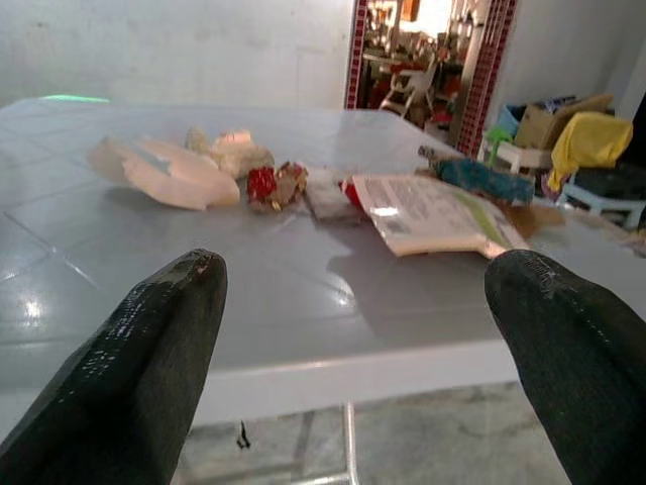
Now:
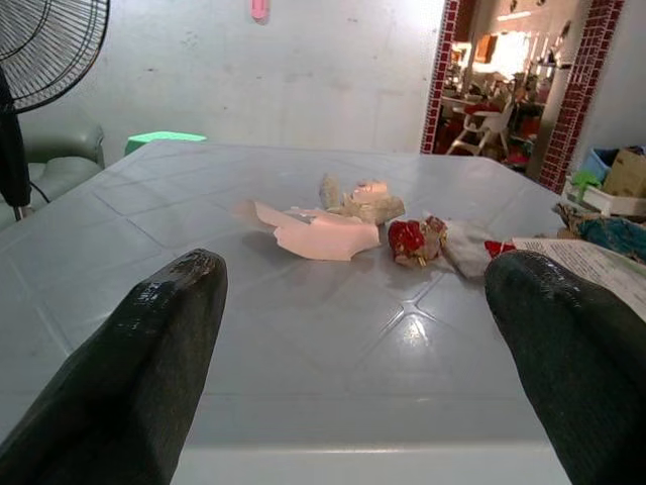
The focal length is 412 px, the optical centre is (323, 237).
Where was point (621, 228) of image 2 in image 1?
[469, 166]
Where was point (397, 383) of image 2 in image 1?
hidden
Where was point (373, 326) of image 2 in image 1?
hidden
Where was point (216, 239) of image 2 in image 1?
[64, 196]
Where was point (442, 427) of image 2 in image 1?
[237, 351]
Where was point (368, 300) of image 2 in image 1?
[209, 244]
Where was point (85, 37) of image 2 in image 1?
out of view
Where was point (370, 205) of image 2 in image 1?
[233, 155]
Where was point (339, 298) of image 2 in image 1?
[179, 244]
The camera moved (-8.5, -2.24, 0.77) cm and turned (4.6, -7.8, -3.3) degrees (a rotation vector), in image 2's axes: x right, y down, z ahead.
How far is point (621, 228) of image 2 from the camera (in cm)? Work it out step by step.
Same point in image 1: (469, 166)
Lens distortion: small
Without the rotation = (469, 166) rotated by (-4.6, 7.8, 3.3) degrees = (537, 207)
Shift in x = 537 - 621 = -84 px
Pixels from centre = 537 - 323 = 214 px
Depth = (focal length * move right - pixels from centre * move ahead) / shift = (412 * (-8.5) - 214 * 0.77) / (-84) = (-3502 - 164.78) / (-84) = -3666.78 / (-84) = 43.7 cm
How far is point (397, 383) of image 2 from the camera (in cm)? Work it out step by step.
Same point in image 1: hidden, so can't triangulate
Depth: about 24.9 cm
